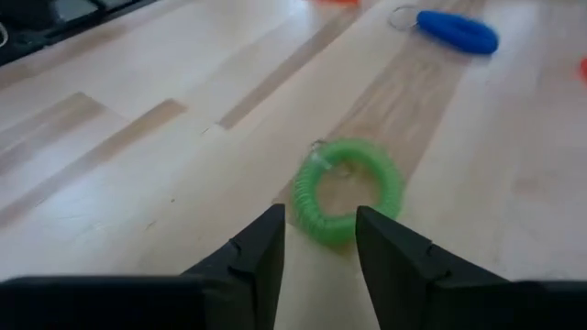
| the surface at [503, 264] z-depth | 11.8 cm. |
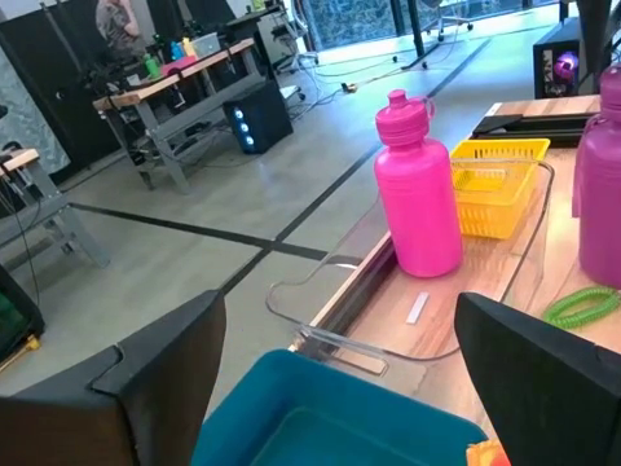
| the surface at [106, 242] z-depth | 322.2 cm. |
